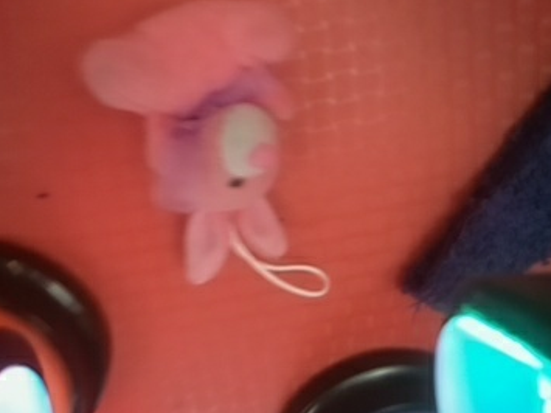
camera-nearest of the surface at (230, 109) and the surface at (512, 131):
The surface at (230, 109)
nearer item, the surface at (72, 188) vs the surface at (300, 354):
The surface at (72, 188)
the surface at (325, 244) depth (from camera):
18 centimetres
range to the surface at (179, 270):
18 centimetres
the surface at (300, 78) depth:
16 centimetres
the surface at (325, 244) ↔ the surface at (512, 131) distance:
8 centimetres
